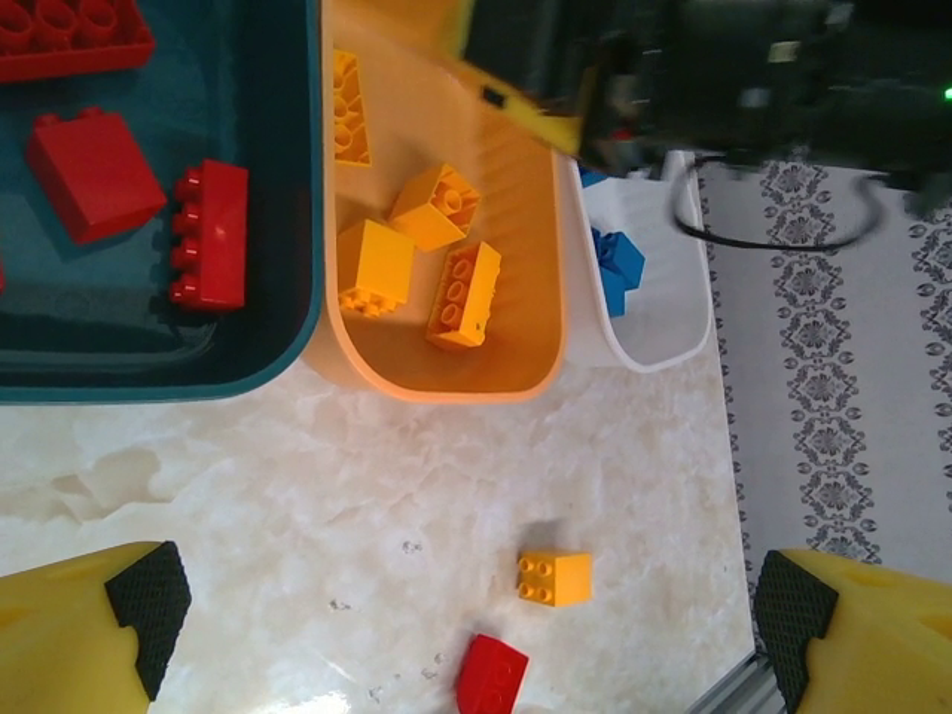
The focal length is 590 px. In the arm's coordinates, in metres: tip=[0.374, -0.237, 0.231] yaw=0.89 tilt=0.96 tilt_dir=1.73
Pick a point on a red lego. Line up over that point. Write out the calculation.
Red lego: pixel (210, 222)
Going straight down, the gripper lands at: (117, 513)
Gap right in the image ≈ 0.013 m
Gap up in the image ≈ 0.124 m
Image right, in the arm's axes = (cos(yaw), sin(yaw)) = (cos(0.89), sin(0.89)) = (0.629, 0.777)
Image up, in the arm's axes = (-sin(yaw), cos(yaw)) = (-0.777, 0.629)
Move = gap right × image right + gap up × image up = 0.013 × (0.629, 0.777) + 0.124 × (-0.777, 0.629) = (-0.088, 0.088) m
Target = tip + move = (0.374, -0.237) + (-0.088, 0.088) = (0.286, -0.149) m
Length of the move = √((-0.088)² + 0.088²) = 0.124 m
Lined up before moving (within 0.02 m)? 0.124 ≥ 0.02, so no
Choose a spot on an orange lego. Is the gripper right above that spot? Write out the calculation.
Orange lego: pixel (435, 208)
Going straight down, the gripper lands at: (117, 513)
Gap right in the image ≈ 0.124 m
Gap up in the image ≈ 0.163 m
Image right, in the arm's axes = (cos(yaw), sin(yaw)) = (cos(0.89), sin(0.89)) = (0.629, 0.777)
Image up, in the arm's axes = (-sin(yaw), cos(yaw)) = (-0.777, 0.629)
Move = gap right × image right + gap up × image up = 0.124 × (0.629, 0.777) + 0.163 × (-0.777, 0.629) = (-0.049, 0.199) m
Target = tip + move = (0.374, -0.237) + (-0.049, 0.199) = (0.325, -0.038) m
Length of the move = √((-0.049)² + 0.199²) = 0.205 m
Lined up (within 0.02 m)? 0.205 ≥ 0.02, so no
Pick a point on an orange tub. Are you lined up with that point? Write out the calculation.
Orange tub: pixel (427, 119)
Going straight down, the gripper lands at: (117, 513)
Gap right in the image ≈ 0.148 m
Gap up in the image ≈ 0.248 m
Image right, in the arm's axes = (cos(yaw), sin(yaw)) = (cos(0.89), sin(0.89)) = (0.629, 0.777)
Image up, in the arm's axes = (-sin(yaw), cos(yaw)) = (-0.777, 0.629)
Move = gap right × image right + gap up × image up = 0.148 × (0.629, 0.777) + 0.248 × (-0.777, 0.629) = (-0.100, 0.271) m
Target = tip + move = (0.374, -0.237) + (-0.100, 0.271) = (0.274, 0.034) m
Length of the move = √((-0.100)² + 0.271²) = 0.289 m
Lined up (within 0.02 m)? 0.289 ≥ 0.02, so no
